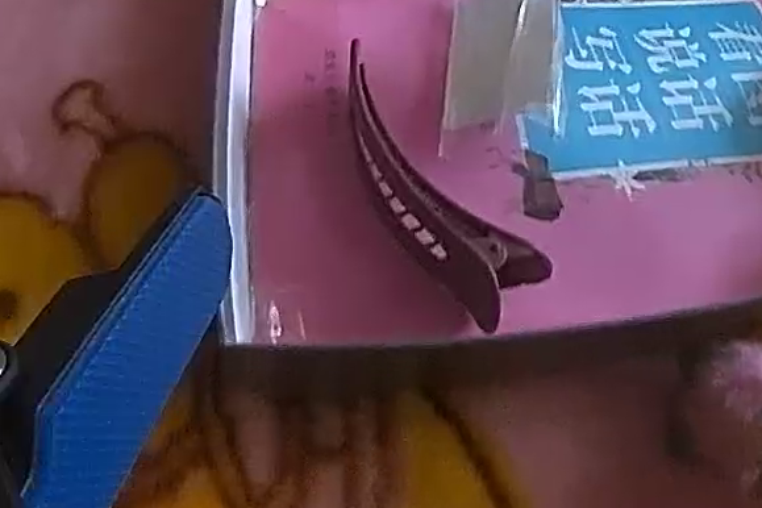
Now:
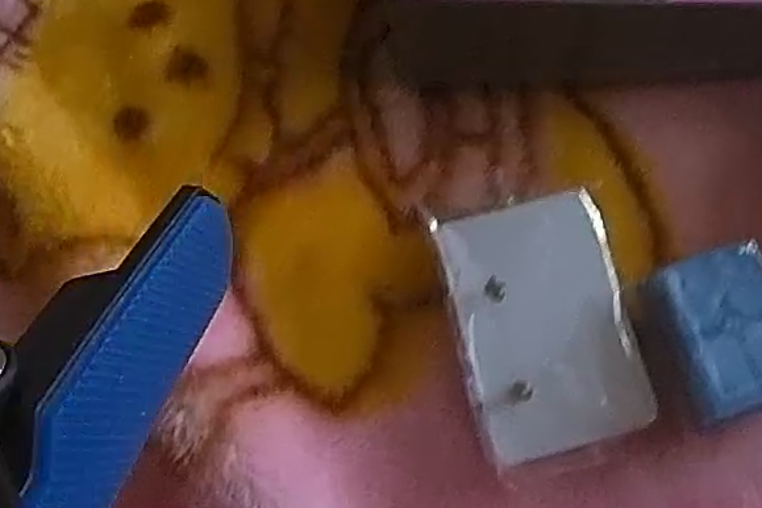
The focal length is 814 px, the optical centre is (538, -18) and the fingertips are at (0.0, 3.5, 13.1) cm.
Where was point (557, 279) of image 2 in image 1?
out of view
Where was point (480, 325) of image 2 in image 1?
out of view
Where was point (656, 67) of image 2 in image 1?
[518, 371]
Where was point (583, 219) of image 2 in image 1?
out of view
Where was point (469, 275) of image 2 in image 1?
out of view
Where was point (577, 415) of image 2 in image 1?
out of view
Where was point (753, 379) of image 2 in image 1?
out of view
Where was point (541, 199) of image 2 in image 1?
out of view
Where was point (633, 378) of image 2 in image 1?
out of view
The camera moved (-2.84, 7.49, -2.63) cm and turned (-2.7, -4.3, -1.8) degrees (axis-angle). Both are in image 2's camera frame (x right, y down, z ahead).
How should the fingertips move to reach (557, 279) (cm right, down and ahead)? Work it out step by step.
Same point in image 1: out of view, so can't triangulate
Depth ≈ 19.1 cm
Right of the camera ≈ 0.5 cm
Down from the camera ≈ 7.3 cm
Offset = (right, down, depth) − fingertips = (0.5, 7.3, 19.1) − (0.0, 3.5, 13.1) = (0.5, 3.8, 6.0) cm
Between the fingers? no
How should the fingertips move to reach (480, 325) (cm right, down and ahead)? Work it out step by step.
Same point in image 1: out of view, so can't triangulate
Depth ≈ 18.2 cm
Right of the camera ≈ -1.4 cm
Down from the camera ≈ 8.2 cm
Offset = (right, down, depth) − fingertips = (-1.4, 8.2, 18.2) − (0.0, 3.5, 13.1) = (-1.4, 4.7, 5.1) cm
Between the fingers? no
